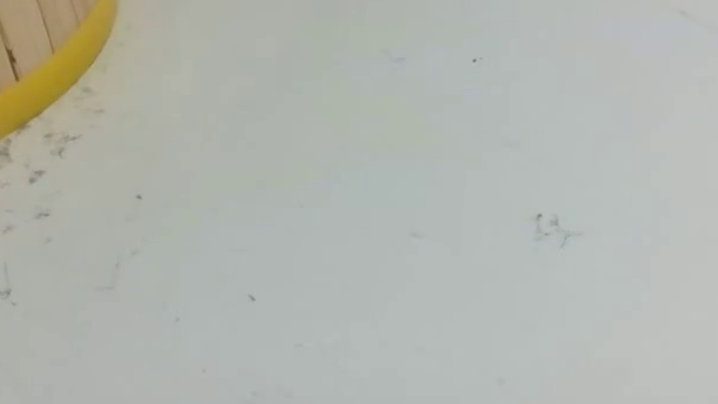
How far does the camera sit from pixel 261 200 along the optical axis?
1.101ft

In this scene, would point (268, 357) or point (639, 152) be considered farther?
point (639, 152)

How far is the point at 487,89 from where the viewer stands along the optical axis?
37.4cm

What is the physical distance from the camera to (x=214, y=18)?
16.56 inches

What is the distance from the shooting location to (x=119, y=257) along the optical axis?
12.56 inches

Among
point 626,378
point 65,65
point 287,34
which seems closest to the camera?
point 626,378

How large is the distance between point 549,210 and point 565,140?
36 mm

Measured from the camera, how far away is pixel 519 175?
33.8cm

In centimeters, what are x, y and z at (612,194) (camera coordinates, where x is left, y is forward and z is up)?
(-7.8, 32.8, 0.2)

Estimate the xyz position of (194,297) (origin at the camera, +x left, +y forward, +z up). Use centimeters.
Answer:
(4.7, 30.5, -2.7)

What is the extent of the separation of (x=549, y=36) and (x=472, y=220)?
0.348 ft

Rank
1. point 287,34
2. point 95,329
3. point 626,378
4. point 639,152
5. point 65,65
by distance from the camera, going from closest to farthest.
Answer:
point 626,378
point 95,329
point 639,152
point 65,65
point 287,34

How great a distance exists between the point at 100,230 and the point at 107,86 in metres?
0.079

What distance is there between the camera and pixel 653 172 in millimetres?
335

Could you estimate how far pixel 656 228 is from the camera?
31.5cm

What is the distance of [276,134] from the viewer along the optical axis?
36.1cm

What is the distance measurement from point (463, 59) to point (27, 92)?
0.504 feet

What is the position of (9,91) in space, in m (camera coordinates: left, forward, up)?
(0.117, 0.363, 0.037)

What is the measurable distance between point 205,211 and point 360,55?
9.8cm

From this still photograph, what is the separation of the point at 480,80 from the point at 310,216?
0.091m

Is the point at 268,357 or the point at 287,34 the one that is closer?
the point at 268,357

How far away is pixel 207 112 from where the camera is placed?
0.373m
